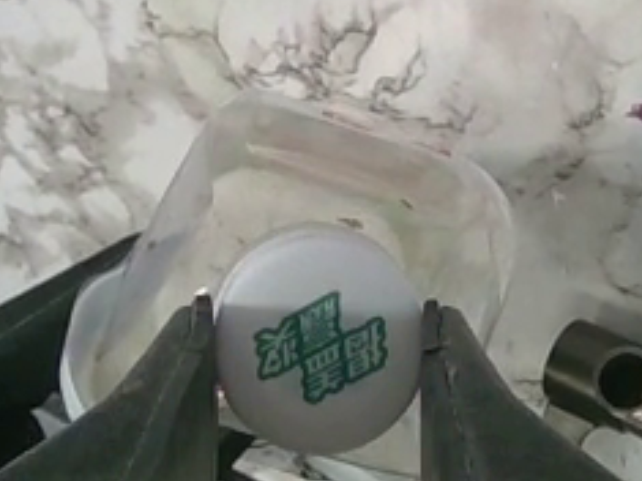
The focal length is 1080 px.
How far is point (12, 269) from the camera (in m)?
0.643
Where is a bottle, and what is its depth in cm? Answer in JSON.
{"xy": [271, 198], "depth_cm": 18.1}
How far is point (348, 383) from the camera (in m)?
0.147
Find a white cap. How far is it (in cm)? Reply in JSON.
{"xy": [315, 310], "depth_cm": 14.6}
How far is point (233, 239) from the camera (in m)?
0.181
